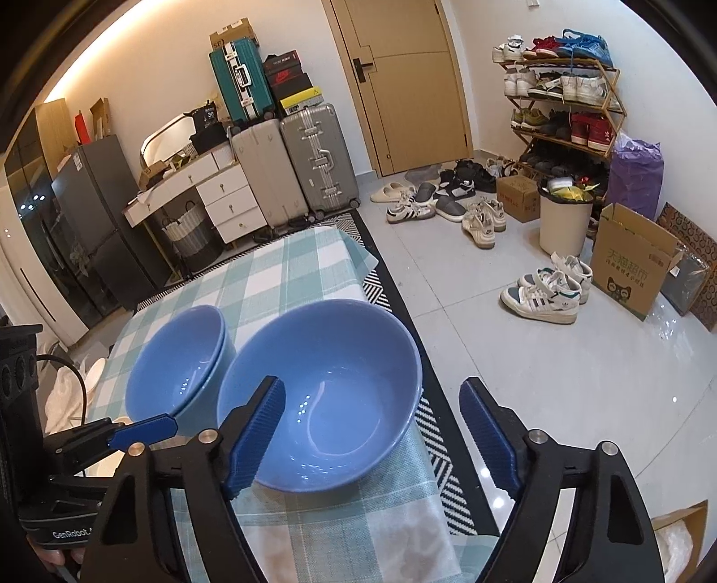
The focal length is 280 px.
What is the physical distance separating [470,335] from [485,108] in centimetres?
243.1

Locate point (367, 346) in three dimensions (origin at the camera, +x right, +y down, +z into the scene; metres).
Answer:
(-0.004, 0.038, 0.295)

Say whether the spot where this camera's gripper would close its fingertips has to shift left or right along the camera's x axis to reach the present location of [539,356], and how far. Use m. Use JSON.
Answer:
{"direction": "right", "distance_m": 0.576}

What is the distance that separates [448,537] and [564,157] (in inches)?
83.15

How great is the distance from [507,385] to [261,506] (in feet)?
2.55

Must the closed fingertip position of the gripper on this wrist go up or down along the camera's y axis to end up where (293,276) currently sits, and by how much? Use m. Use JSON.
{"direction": "up", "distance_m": 0.105}

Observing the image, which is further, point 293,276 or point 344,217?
point 344,217

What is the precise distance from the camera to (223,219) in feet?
5.91

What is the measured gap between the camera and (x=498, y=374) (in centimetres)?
80.8

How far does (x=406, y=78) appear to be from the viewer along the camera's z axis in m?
1.76

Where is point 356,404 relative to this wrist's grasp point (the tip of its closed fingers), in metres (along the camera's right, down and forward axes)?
(-0.017, 0.064, 0.154)

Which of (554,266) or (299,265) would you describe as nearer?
(299,265)

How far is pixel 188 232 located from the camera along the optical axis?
5.783ft

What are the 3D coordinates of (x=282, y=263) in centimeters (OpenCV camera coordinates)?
(-19.8, -10.6, 58.5)

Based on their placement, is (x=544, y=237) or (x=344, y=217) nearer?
(x=544, y=237)

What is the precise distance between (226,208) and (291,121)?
79.8cm

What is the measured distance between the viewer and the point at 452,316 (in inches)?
40.47

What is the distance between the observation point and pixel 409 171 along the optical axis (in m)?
2.38

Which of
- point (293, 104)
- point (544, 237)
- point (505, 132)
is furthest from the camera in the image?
point (505, 132)

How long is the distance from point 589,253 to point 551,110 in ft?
3.34

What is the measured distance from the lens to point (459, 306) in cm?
105.9

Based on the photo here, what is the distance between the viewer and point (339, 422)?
275 mm

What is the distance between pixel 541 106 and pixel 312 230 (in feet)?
6.05

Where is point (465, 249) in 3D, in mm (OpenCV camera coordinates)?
(480, -312, 1313)

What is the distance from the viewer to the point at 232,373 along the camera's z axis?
25.7cm

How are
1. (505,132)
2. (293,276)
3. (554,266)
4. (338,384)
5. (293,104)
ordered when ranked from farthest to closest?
(505,132) → (293,104) → (554,266) → (293,276) → (338,384)

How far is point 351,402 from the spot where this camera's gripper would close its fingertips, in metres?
0.17
